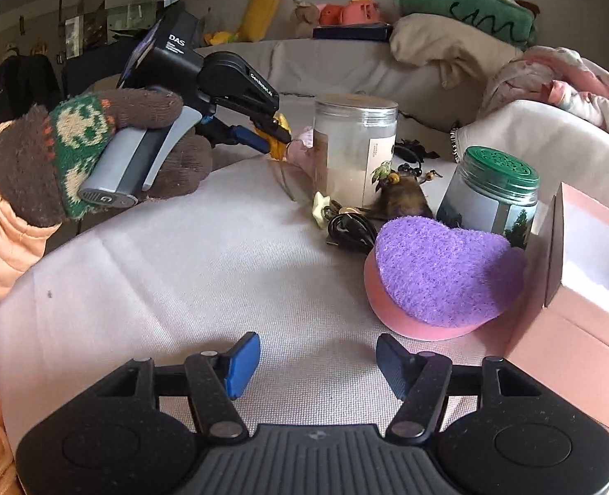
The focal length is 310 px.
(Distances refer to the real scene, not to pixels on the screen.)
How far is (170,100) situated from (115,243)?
0.15 metres

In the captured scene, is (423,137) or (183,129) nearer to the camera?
(183,129)

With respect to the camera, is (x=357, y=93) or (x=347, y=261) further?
(x=357, y=93)

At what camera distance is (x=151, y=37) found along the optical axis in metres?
0.18

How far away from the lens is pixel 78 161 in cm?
14.6

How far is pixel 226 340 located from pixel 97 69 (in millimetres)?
2396

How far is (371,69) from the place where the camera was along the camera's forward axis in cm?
97.6

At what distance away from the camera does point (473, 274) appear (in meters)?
0.16

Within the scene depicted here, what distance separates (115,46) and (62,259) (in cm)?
231.7

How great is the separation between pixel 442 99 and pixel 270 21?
1097 millimetres

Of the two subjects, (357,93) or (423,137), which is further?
(357,93)

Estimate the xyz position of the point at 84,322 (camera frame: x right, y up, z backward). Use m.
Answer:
(-0.163, -0.052, -0.179)

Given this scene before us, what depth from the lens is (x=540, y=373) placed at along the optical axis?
130 millimetres

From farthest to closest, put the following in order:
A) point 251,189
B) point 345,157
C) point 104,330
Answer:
1. point 251,189
2. point 345,157
3. point 104,330

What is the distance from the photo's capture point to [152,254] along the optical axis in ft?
0.79

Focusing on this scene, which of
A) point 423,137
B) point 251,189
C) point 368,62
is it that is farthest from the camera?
point 368,62

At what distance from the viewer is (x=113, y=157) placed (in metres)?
0.16

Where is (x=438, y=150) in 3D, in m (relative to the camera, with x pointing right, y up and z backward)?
(0.315, 0.236, -0.654)

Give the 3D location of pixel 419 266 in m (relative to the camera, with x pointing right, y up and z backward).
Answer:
(0.062, -0.010, -0.159)

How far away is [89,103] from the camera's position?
0.14 m

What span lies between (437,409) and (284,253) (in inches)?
7.36

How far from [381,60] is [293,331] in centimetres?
109.0

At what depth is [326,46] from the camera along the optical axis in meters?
1.06
